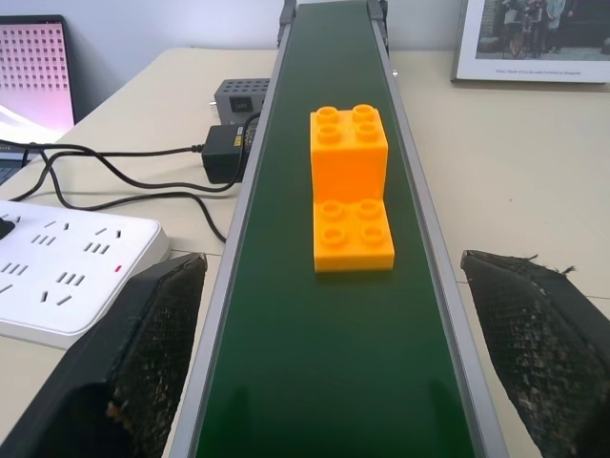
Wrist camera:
**Question:** How distant is the point at column 284, row 282 from the belt at column 335, row 381? Measure in meters. Round it.
**Answer:** 0.04

**Question:** How far away does the belt at column 335, row 381 sit from the point where this was shot? Measure in meters. Round it.
**Answer:** 0.11

**Question:** From this vantage point, how far off is the block at column 350, row 190? Measure in meters. Round it.
**Answer:** 0.15

**Question:** Which is further into the scene, the point at column 596, row 62 or the point at column 331, row 161?
**Answer:** point at column 596, row 62

**Question:** Work out how far the point at column 16, row 65 is from the camera's viewpoint. Measure in meters. Round it.
**Answer:** 0.69

**Question:** How far does the point at column 284, row 282 lie from the point of view of this shot? Measure in meters. Round it.
**Answer:** 0.15

**Question:** Does the point at column 53, row 132 sit beyond the 0.4 m mark from the camera?
**Answer:** yes

**Question:** Quick one: depth of the point at column 325, row 46? Measure in meters. Round it.
**Answer:** 0.35

